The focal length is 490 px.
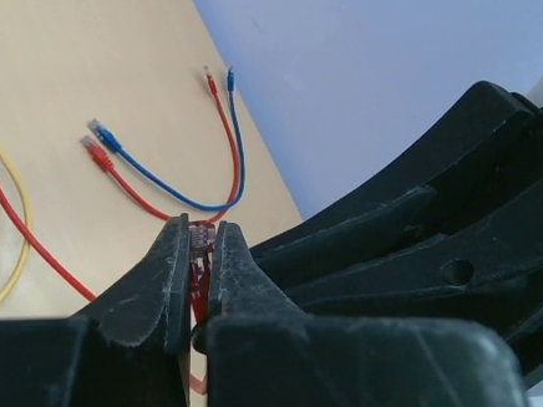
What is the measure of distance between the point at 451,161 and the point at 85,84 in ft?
1.57

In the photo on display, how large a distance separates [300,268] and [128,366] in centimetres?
11.8

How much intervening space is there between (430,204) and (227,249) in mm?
78

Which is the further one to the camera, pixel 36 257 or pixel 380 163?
pixel 380 163

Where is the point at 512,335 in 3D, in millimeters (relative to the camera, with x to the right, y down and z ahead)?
(66, 36, 142)

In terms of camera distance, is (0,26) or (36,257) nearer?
(36,257)

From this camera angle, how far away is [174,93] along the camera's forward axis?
662mm

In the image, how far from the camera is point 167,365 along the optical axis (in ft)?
0.25

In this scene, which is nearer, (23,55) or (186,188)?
(23,55)

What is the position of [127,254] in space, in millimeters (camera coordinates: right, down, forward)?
(-150, 53, 499)

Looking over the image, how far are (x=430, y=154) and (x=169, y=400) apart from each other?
0.387 ft

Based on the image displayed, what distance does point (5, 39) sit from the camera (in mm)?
466

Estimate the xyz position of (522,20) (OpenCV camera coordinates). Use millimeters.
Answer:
(313, -230, 625)

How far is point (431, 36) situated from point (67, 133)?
0.49 meters

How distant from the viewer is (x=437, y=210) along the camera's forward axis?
0.542 feet

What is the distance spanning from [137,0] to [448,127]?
62.6cm

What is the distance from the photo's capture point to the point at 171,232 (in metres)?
0.13

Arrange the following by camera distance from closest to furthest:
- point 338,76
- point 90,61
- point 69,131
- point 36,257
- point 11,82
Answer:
1. point 36,257
2. point 11,82
3. point 69,131
4. point 90,61
5. point 338,76

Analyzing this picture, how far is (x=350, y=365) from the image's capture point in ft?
0.11

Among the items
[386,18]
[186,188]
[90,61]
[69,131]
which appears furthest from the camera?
[386,18]

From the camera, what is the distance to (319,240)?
0.16m

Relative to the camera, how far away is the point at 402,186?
16.1 centimetres

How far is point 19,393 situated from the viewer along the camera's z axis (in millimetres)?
31
